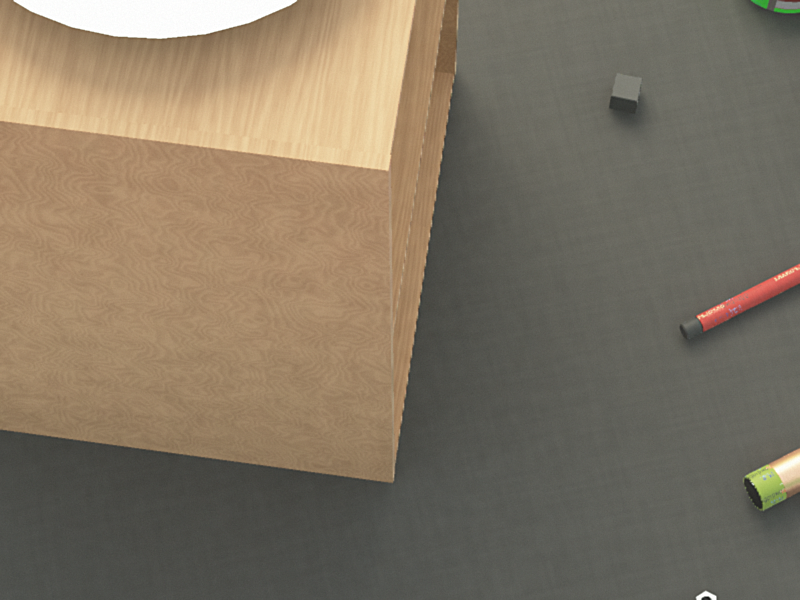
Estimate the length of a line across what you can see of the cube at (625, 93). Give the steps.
Physical size ~ 2.5 cm
Edge pixels: (622, 110), (629, 76)
Size in the image = sqrt((629 - 622)**2 + (110 - 76)**2) = 35 px
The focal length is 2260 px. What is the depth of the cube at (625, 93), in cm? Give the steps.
Depth = focal length * physical size / size in the image = 2260 * 2.5 / 35 = 161.4 cm
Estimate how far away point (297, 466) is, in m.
1.547
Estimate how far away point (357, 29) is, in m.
1.141
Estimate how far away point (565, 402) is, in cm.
157.3
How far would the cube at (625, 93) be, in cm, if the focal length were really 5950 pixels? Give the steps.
Depth = focal length * physical size / size in the image = 5950 * 2.5 / 35 = 425.0 cm
